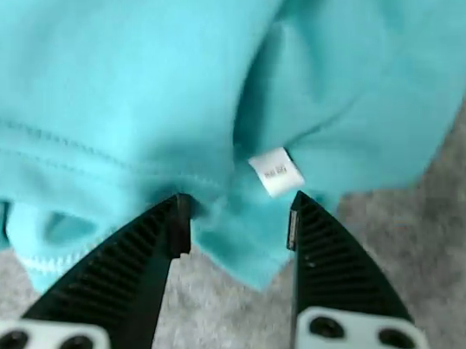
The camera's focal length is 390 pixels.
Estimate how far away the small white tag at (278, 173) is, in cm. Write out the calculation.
Actual size ≈ 1.5 cm
Edge pixels: (266, 153), (289, 190)
Size in the image = sqrt((289 - 266)^2 + (190 - 153)^2) = 44 px
Distance = focal length * actual size / size in the image = 390 * 1.5 / 44 = 13.3 cm
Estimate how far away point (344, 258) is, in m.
0.096
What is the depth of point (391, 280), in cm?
15.1
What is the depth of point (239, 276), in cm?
14.2
